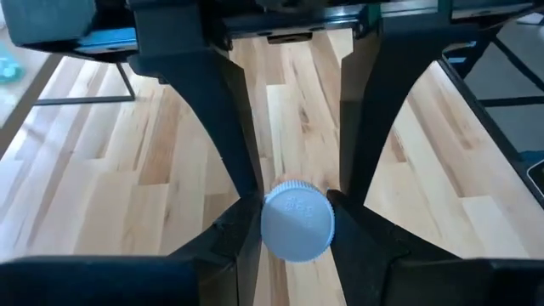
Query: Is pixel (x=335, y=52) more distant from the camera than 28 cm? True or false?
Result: true
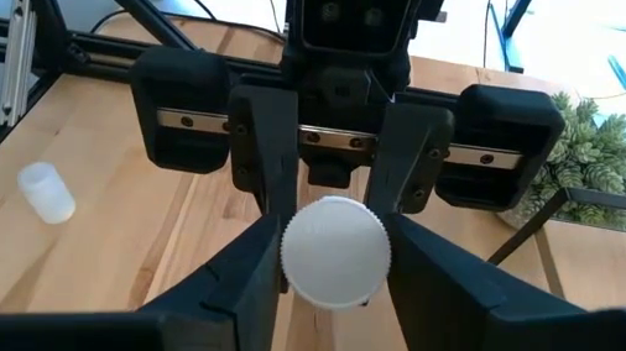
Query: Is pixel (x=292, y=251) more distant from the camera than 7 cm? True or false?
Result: true
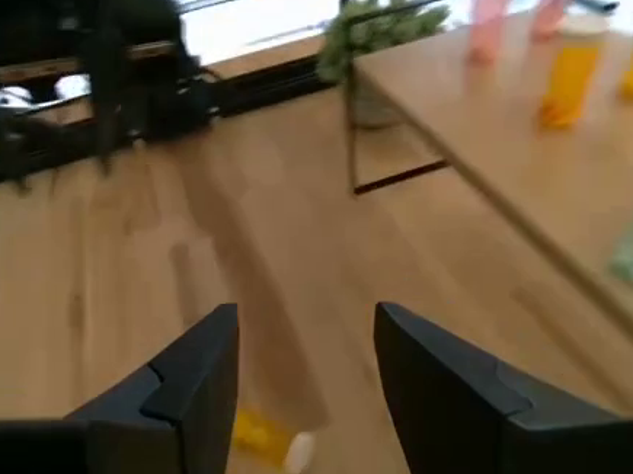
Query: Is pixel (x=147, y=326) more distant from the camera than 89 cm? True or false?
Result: false
